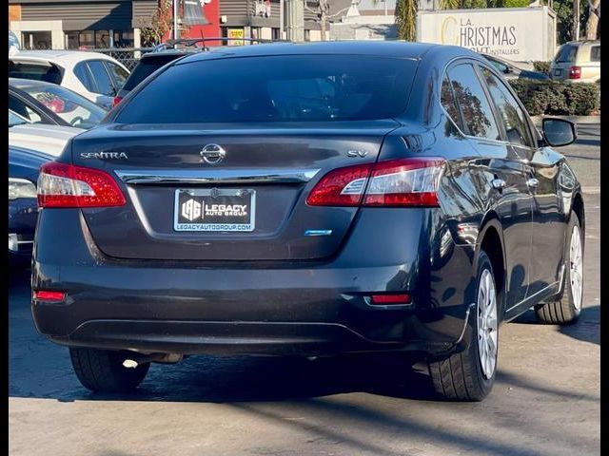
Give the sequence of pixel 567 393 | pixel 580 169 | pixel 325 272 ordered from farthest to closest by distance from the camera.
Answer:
pixel 580 169 → pixel 567 393 → pixel 325 272

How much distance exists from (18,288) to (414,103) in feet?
15.6

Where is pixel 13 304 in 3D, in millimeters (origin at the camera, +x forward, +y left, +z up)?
(8883, 1993, -525)

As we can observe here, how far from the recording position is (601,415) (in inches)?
220

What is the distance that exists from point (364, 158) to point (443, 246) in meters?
0.49

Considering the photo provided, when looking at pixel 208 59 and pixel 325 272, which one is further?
pixel 208 59

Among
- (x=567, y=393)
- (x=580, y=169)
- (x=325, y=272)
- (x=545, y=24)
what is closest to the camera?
(x=325, y=272)

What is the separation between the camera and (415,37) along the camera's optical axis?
4625cm

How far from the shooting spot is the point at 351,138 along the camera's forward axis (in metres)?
5.24

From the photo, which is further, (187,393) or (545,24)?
(545,24)

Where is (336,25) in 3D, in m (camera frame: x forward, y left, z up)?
(79.12, -1.95, 12.41)

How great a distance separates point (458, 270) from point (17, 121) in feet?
22.9

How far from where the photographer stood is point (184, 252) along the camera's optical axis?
525cm

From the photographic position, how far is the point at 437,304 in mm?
5230

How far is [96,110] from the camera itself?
523 inches

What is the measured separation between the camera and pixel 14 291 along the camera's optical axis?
946 cm

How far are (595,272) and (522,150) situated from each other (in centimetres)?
329

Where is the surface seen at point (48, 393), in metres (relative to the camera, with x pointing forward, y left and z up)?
(6.24, 1.24, -0.80)

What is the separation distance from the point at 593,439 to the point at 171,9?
3536cm

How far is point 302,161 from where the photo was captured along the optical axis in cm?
521

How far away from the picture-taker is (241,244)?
5191 millimetres

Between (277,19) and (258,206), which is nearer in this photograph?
(258,206)

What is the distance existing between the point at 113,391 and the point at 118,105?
4.51ft
